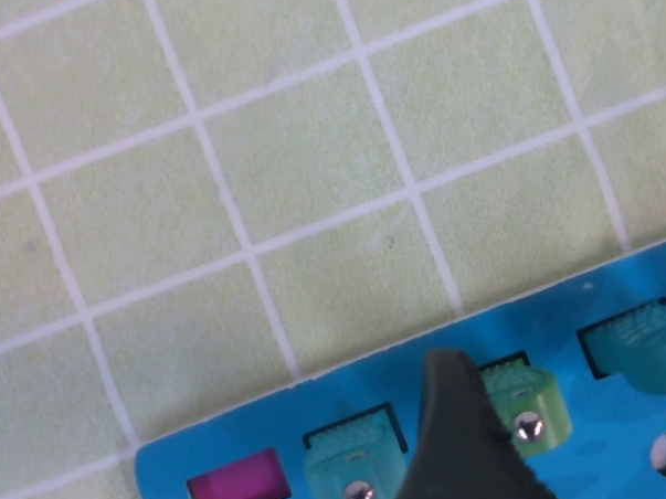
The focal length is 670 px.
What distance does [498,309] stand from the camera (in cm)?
17.5

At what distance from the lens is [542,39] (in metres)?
0.182

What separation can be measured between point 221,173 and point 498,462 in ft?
0.414

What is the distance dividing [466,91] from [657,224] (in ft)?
0.201

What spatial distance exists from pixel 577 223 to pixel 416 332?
0.051m

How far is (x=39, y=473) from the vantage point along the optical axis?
0.595 feet

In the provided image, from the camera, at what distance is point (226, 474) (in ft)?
0.582

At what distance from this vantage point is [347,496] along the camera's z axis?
14.1 cm

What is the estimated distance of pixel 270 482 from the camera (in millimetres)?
177

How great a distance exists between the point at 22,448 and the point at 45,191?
0.070 m

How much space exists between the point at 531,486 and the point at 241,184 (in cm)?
13.0

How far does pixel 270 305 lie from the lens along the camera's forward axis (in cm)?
18.1

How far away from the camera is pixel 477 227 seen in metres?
0.180

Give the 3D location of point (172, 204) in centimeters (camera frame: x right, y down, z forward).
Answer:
(-4.3, -1.2, 18.3)

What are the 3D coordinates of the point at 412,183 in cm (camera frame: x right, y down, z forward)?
(2.1, -1.8, 18.1)

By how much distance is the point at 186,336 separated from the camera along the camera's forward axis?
18.1cm

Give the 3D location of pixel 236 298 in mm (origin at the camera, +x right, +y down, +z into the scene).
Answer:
(-26, 13, 181)

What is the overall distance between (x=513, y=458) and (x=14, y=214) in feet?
0.509
